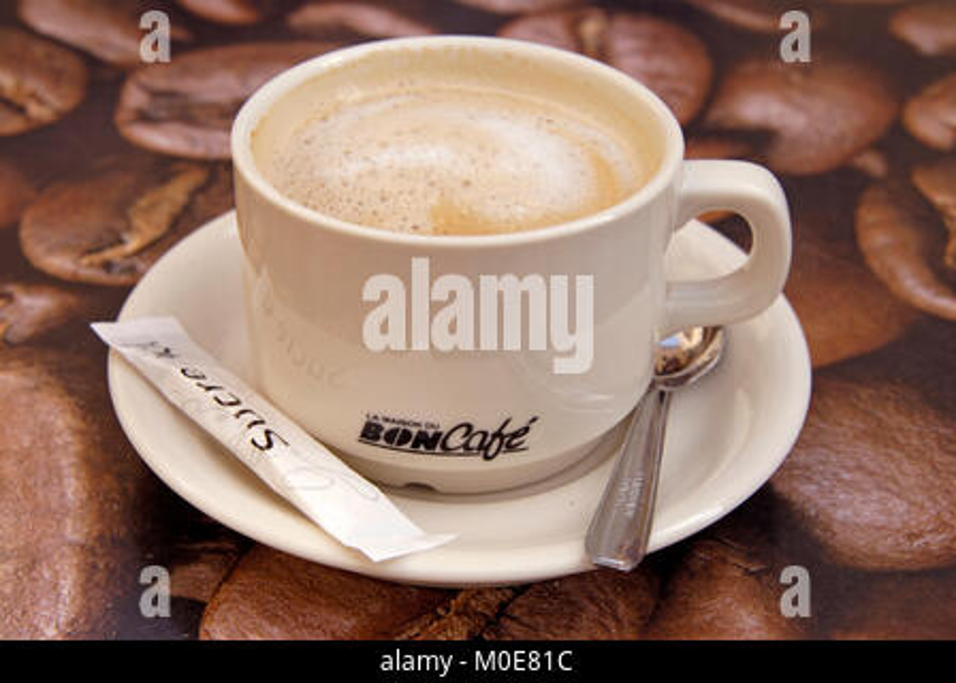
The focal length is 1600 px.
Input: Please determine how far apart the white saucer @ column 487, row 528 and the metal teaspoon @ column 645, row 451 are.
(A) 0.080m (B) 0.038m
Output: (B)
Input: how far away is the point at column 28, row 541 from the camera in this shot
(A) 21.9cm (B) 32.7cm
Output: (B)
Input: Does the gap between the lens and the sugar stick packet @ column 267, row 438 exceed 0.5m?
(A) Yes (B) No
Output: (B)
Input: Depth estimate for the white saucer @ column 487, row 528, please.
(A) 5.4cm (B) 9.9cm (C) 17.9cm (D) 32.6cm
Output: (D)
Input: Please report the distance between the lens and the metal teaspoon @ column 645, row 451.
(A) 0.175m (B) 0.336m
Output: (B)
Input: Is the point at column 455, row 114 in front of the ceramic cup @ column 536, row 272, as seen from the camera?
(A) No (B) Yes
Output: (A)
